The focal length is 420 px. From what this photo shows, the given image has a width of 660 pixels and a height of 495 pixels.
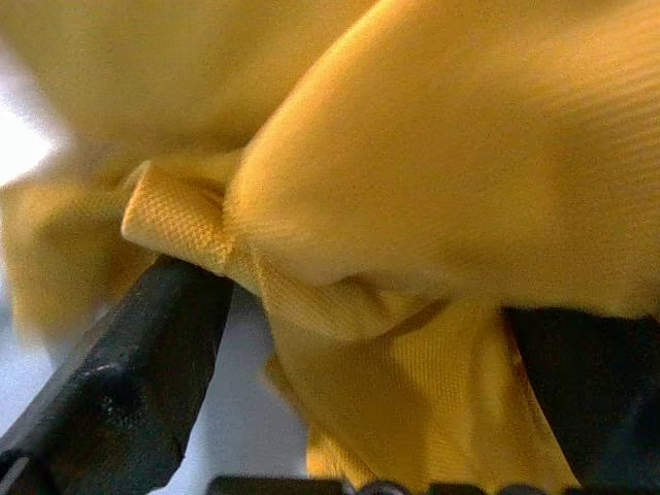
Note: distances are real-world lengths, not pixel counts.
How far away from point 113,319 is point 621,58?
0.080 m

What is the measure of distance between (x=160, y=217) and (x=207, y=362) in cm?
2.6

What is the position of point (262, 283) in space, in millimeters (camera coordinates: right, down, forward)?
(-11, 6, 66)

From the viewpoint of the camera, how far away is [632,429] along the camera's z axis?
6.3 cm

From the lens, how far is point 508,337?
0.308 ft

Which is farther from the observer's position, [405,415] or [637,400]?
[405,415]

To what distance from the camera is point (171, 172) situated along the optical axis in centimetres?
7.3

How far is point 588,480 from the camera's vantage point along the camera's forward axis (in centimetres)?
6.7

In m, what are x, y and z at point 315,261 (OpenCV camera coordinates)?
(-0.002, 0.003, 0.061)

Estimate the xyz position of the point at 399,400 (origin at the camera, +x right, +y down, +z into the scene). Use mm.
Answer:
(16, 36, 97)

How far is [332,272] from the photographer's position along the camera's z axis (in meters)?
0.063

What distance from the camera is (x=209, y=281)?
71mm

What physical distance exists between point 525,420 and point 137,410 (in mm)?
77

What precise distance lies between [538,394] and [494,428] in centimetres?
1.6

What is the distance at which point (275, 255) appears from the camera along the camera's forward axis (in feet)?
0.203

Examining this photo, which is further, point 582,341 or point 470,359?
point 470,359

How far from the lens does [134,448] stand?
0.201ft

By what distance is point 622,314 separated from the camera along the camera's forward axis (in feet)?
0.197

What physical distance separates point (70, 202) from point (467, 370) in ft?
0.291

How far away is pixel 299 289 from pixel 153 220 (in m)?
0.025

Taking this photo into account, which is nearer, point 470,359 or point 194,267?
point 194,267
